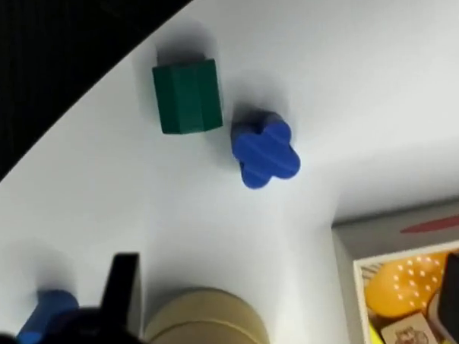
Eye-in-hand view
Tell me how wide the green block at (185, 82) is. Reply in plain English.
I'd estimate 3.6 cm.
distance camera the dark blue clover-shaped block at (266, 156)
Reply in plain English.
The depth is 33.4 cm.
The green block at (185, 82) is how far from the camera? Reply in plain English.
The green block at (185, 82) sits about 31.5 cm away.
